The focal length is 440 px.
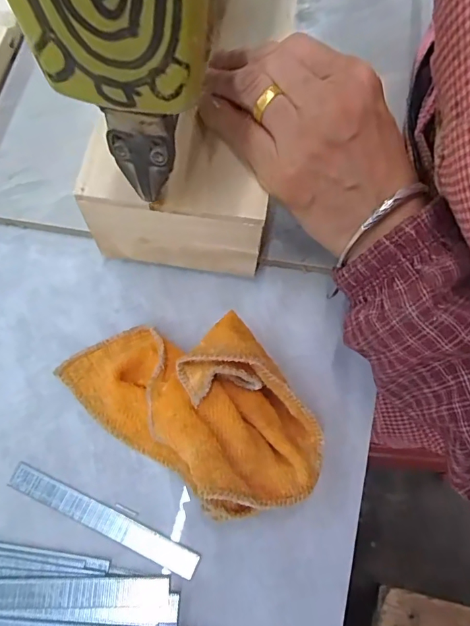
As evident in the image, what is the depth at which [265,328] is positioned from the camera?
287mm

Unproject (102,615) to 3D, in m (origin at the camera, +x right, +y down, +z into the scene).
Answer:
(-0.068, 0.155, 0.214)

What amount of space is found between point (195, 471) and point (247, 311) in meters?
0.113

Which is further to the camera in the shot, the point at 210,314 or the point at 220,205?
the point at 210,314

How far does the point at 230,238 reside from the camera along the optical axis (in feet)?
0.825

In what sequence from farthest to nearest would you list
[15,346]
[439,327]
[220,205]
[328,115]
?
1. [15,346]
2. [220,205]
3. [328,115]
4. [439,327]

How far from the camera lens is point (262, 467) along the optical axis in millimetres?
230

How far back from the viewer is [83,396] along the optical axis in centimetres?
26.0

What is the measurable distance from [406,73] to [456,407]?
27.5cm

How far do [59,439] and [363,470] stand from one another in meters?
0.181

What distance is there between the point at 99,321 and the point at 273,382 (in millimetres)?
121

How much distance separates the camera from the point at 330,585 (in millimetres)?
234

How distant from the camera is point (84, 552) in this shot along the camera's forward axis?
0.228 m

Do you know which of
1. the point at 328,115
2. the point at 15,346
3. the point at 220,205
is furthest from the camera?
the point at 15,346

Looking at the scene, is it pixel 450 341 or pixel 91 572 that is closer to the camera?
pixel 450 341

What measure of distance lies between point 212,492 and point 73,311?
0.149m

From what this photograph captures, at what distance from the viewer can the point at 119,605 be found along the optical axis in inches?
8.52

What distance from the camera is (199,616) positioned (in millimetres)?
220

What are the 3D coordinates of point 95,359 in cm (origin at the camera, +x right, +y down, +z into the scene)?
(-8.6, 2.9, 27.0)

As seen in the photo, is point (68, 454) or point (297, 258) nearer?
point (68, 454)

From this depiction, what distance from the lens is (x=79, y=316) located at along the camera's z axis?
0.933 ft

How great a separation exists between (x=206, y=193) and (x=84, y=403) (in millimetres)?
139

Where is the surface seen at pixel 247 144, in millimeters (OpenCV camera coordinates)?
(6, -86, 236)
